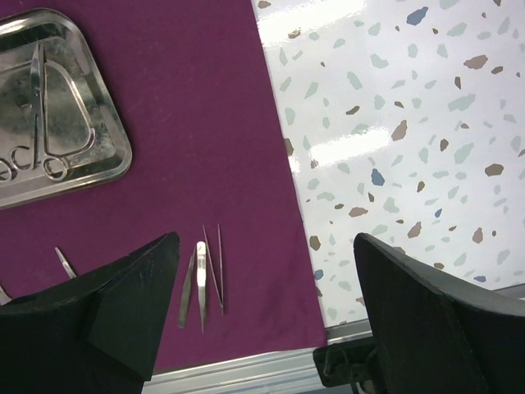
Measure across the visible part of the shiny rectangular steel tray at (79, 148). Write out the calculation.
Physical size ≈ 17.3 cm
Opposite edges: (65, 17), (65, 190)
Size in the image = 190 - 17 = 173 px
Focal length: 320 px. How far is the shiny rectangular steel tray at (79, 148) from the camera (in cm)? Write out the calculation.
Distance = focal length × physical size / size in the image = 320 × 17.3 / 173 = 32.0 cm
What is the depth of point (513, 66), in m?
0.301
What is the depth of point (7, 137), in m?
0.337
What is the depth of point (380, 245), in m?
0.122
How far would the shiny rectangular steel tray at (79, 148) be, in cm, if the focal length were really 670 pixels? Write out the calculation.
Distance = focal length × physical size / size in the image = 670 × 17.3 / 173 = 67.0 cm
